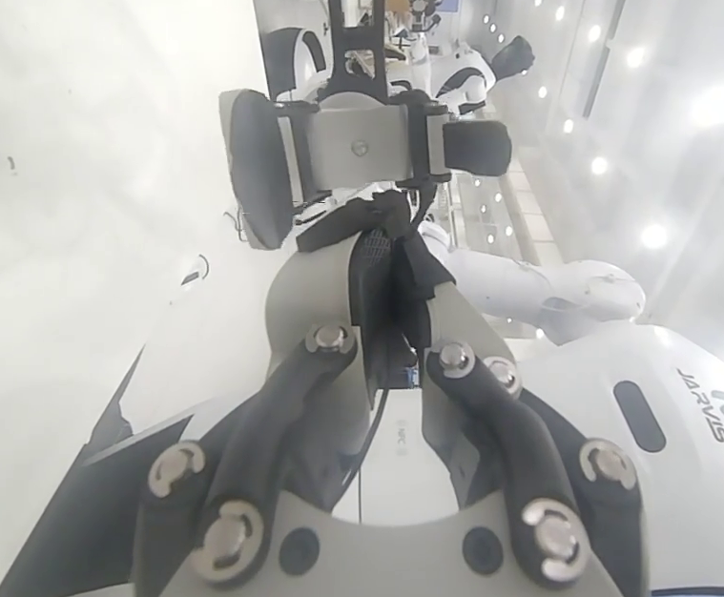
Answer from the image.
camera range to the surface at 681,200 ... 166.2 inches.
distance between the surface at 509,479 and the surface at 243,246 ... 96.3 inches.
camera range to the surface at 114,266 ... 15.6 inches.
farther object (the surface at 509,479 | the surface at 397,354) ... The surface at 397,354.
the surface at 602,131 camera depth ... 201.5 inches.
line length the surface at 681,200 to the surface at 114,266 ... 214.5 inches.
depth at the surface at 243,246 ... 94.5 inches.
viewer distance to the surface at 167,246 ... 18.6 inches.
